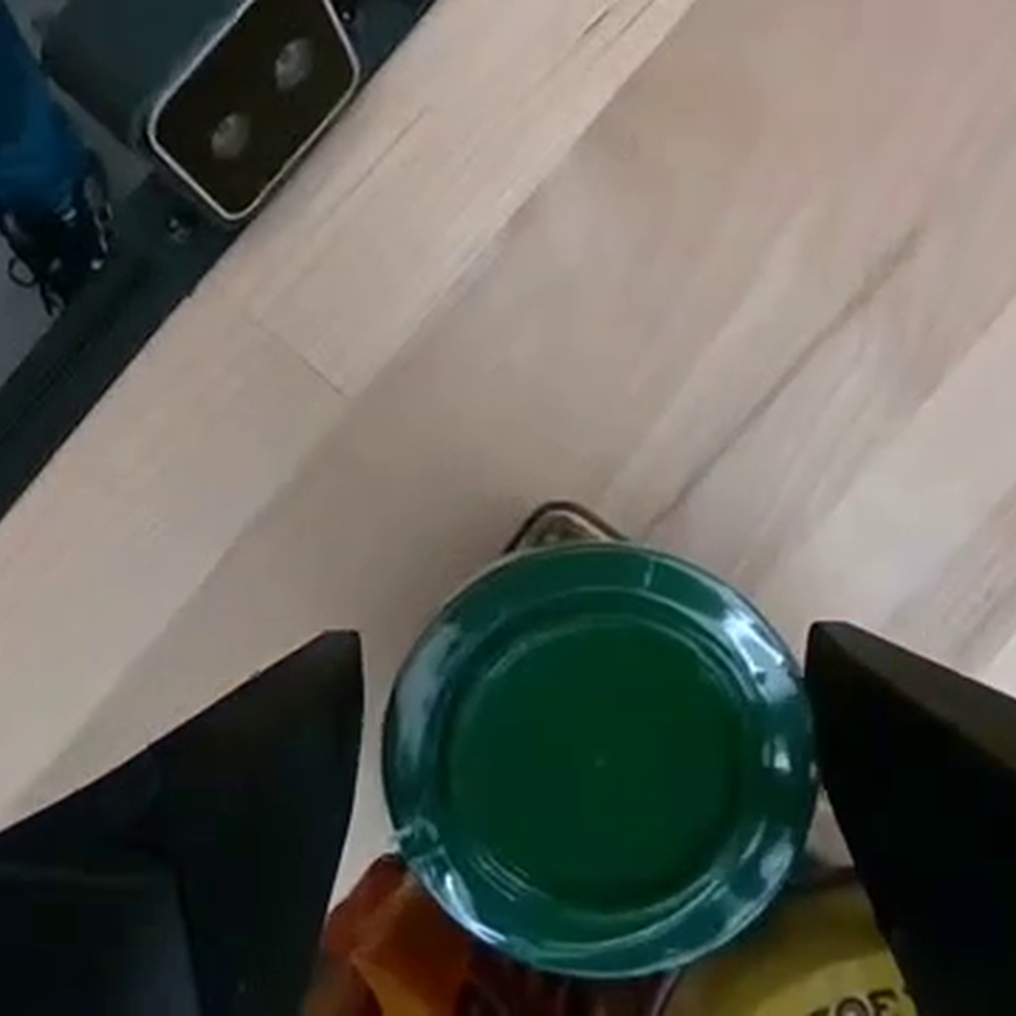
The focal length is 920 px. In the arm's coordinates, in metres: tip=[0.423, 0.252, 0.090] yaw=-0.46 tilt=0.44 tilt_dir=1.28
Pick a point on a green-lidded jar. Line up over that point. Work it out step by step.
Green-lidded jar: at (599, 760)
Where the gripper would land: (578, 667)
Gap right in the image: about 0.001 m
Gap up in the image: about -0.007 m
Image right, in the arm's axes = (cos(yaw), sin(yaw)) = (cos(-0.46), sin(-0.46)) = (0.896, -0.444)
Image up, in the arm's axes = (-sin(yaw), cos(yaw)) = (0.444, 0.896)
Move = gap right * image right + gap up * image up = 0.001 * (0.896, -0.444) + (-0.007) * (0.444, 0.896) = (-0.002, -0.007) m
Target = tip + move = (0.423, 0.252) + (-0.002, -0.007) = (0.421, 0.245) m
Length of the move = sqrt((-0.002)^2 + (-0.007)^2) = 0.007 m
Lined up before the move (within 0.02 m)? 0.007 < 0.02, so yes
